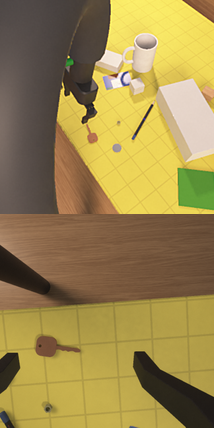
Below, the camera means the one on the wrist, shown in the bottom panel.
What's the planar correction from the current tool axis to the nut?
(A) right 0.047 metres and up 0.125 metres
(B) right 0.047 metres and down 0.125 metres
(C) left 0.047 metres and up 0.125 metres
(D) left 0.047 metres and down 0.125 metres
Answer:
D
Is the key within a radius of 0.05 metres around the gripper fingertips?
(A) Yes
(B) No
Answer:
B
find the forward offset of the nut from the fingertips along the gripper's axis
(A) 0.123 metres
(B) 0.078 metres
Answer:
B
